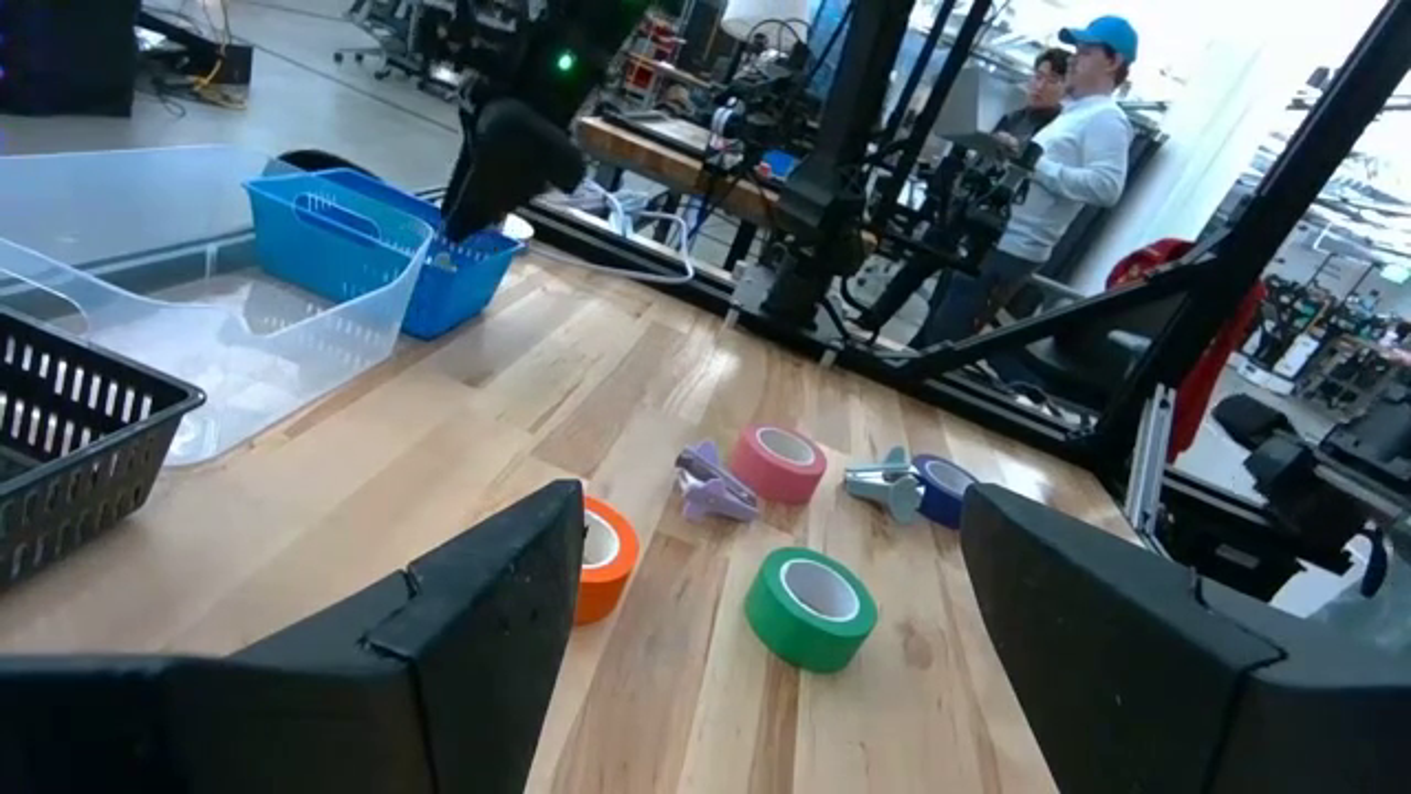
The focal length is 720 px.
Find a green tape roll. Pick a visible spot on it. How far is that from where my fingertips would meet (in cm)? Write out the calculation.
Where the fingertips would meet: pixel (776, 528), depth ~ 11.0 cm
Green tape roll: pixel (810, 607), depth ~ 36.1 cm
Ahead = object depth - fingertip depth = 36.1 - 11.0 = 25.1 cm
Right of the fingertips ~ 4.0 cm
Down from the fingertips ~ 8.4 cm
Distance = sqrt(ahead**2 + right**2 + down**2) = sqrt(25.1**2 + 4.0**2 + 8.4**2) = 26.8 cm
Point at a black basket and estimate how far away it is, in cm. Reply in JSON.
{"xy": [91, 406], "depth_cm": 26.6}
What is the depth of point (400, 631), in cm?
6.3
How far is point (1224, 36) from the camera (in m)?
3.762
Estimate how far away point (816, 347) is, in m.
0.756
